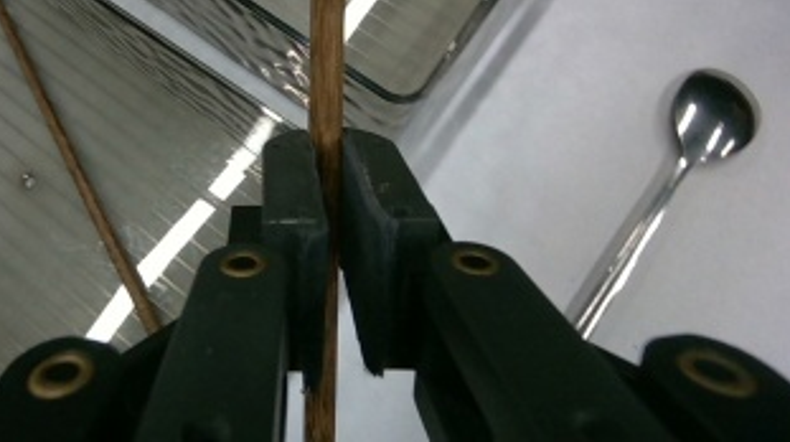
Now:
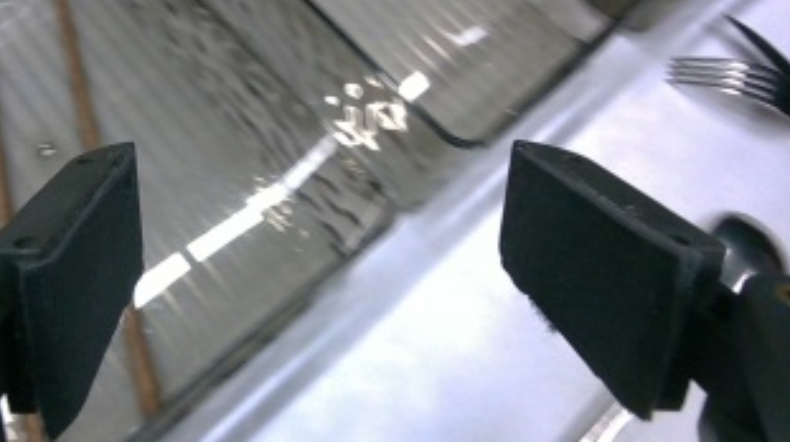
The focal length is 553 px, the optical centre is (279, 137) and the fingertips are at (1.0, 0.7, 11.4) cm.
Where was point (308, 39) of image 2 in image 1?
[239, 18]
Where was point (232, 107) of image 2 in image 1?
[186, 96]
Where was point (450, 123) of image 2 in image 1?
[393, 67]
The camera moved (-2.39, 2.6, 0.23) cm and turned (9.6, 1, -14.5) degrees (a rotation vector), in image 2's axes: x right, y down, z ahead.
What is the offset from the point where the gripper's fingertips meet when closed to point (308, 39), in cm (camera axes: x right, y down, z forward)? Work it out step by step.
Match in image 1: (239, 18)
Lens distortion: small
Without the rotation = (239, 18) rotated by (-9.6, -1, 14.5) degrees = (249, 104)
Disparity in y = 104 - 39 = 65 px
Pixels from centre = 104 - 137 = -33 px
Depth = (focal length * move down - pixels from centre * move ahead) / disparity = (553 * 2.6 - (-33) * 0.23) / 65 = (1437.8 - (-7.59)) / 65 = 1445.39 / 65 = 22.2 cm
Right of the camera = (x - centre x) * depth / focal length = (308 - 279) * 22.2 / 553 = 1.2 cm
Down from the camera = (y - centre y) * depth / focal length = (39 - 137) * 22.2 / 553 = -3.9 cm
From the fingertips = (right, down, depth) - fingertips = (1.2, -3.9, 22.2) - (1.0, 0.7, 11.4) = (0.2, -4.6, 10.8) cm
Is that point where the fingertips would close? no
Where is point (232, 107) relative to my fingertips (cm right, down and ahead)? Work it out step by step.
Match in image 1: (186, 96)
Lens distortion: small
Without the rotation = (186, 96) rotated by (-9.6, -1, 14.5) degrees = (178, 165)
Disparity in y = 165 - 107 = 58 px
Pixels from centre = 165 - 137 = 28 px
Depth = (focal length * move down - pixels from centre * move ahead) / disparity = (553 * 2.6 - 28 * 0.23) / 58 = (1437.8 - 6.44) / 58 = 1431.36 / 58 = 24.7 cm
Right of the camera = (x - centre x) * depth / focal length = (232 - 279) * 24.7 / 553 = -2.1 cm
Down from the camera = (y - centre y) * depth / focal length = (107 - 137) * 24.7 / 553 = -1.3 cm
From the fingertips = (right, down, depth) - fingertips = (-2.1, -1.3, 24.7) - (1.0, 0.7, 11.4) = (-3.1, -2.0, 13.3) cm
Is that point where the fingertips would close? no
